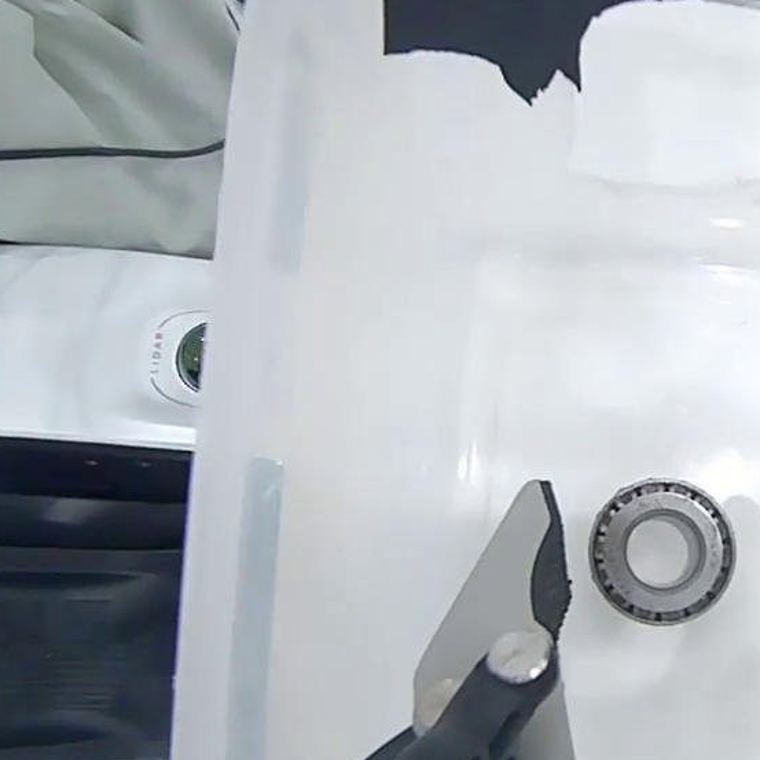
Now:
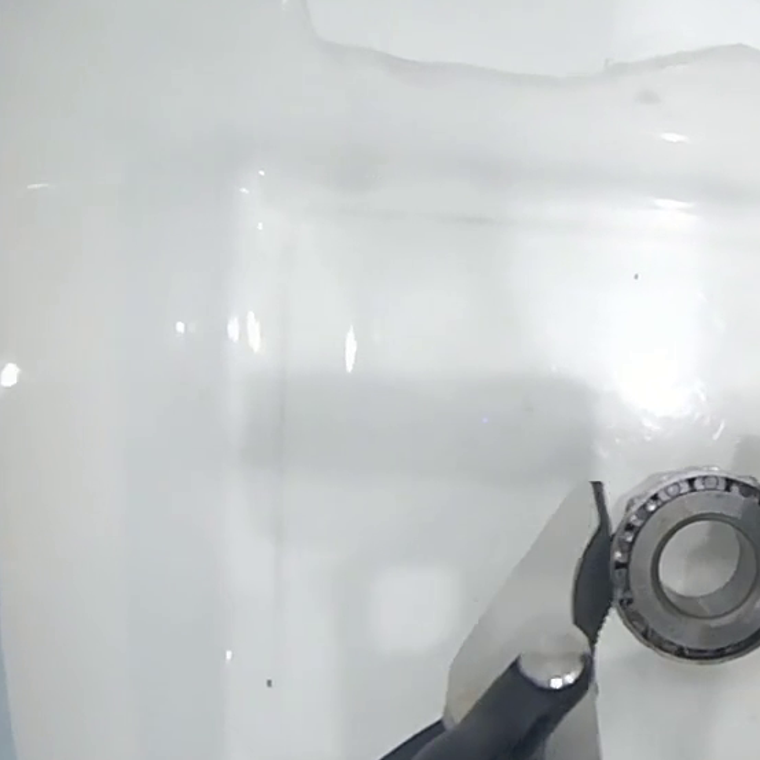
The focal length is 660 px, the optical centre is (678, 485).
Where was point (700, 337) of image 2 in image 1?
out of view
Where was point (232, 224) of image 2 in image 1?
[474, 298]
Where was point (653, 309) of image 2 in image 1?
[759, 349]
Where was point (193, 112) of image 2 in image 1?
[450, 225]
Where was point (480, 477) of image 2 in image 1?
[637, 469]
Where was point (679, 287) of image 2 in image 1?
out of view
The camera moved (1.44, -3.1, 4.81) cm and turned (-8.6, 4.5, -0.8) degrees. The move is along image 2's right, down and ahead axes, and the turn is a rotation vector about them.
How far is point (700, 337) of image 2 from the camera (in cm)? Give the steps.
Same point in image 1: out of view, so can't triangulate
Depth ≈ 13.6 cm
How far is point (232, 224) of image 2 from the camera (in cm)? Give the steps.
Same point in image 1: (474, 298)
Lens distortion: too large to triangulate
Depth ≈ 12.4 cm
